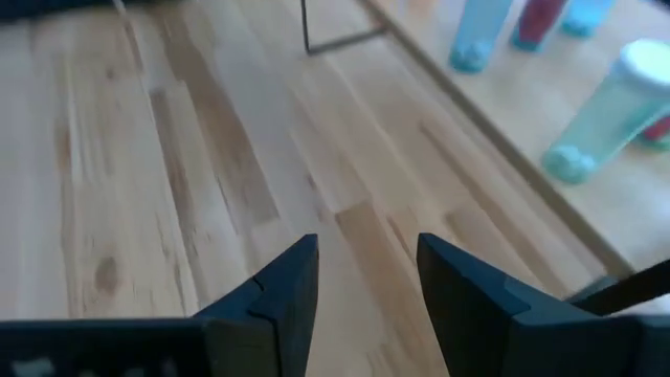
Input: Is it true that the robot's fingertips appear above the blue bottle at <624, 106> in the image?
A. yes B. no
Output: B.
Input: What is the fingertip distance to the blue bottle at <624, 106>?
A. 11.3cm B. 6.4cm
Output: A.
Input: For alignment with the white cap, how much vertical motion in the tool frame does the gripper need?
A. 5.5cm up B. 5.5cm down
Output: A.
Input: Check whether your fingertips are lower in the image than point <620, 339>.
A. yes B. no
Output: B.
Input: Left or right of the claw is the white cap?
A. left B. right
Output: B.
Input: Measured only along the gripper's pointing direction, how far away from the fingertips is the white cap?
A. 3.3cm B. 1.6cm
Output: A.
